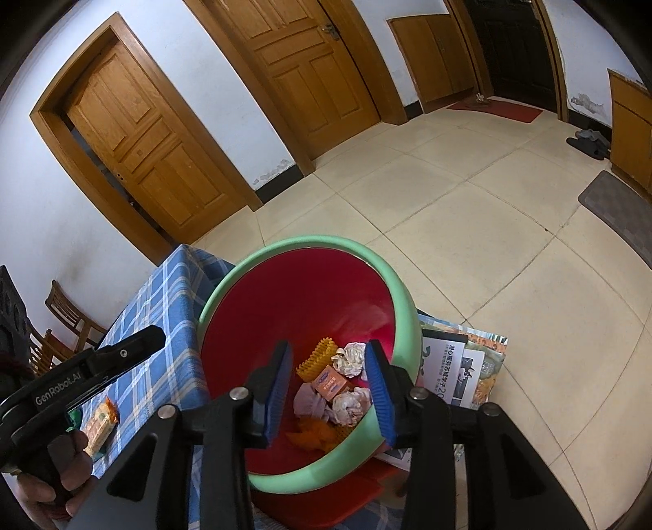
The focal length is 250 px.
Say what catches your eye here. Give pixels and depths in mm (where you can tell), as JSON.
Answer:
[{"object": "bin", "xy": [408, 310], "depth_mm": 160}, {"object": "orange mesh bag", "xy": [314, 434]}]

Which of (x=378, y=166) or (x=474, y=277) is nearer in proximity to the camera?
(x=474, y=277)

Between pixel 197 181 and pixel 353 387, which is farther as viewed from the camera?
pixel 197 181

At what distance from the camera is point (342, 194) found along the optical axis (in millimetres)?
1320

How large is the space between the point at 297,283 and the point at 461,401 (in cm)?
29.1

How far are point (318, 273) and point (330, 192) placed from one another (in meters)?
1.219

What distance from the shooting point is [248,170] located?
1524 millimetres

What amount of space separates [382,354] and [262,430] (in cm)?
6.2

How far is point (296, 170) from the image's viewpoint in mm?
1642

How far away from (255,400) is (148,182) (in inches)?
84.93

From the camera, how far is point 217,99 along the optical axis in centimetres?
112.6

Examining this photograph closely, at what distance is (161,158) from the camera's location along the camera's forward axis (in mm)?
1409

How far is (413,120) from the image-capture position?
1594mm

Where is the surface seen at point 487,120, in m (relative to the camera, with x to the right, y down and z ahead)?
(1.128, -1.141, 1.206)

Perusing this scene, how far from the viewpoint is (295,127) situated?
1.623 metres

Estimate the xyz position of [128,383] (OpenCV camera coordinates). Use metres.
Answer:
(-0.263, 0.132, 0.234)

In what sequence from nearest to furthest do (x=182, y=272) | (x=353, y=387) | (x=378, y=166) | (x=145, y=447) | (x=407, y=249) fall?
1. (x=145, y=447)
2. (x=182, y=272)
3. (x=353, y=387)
4. (x=407, y=249)
5. (x=378, y=166)

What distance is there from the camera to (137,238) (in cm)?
147.0
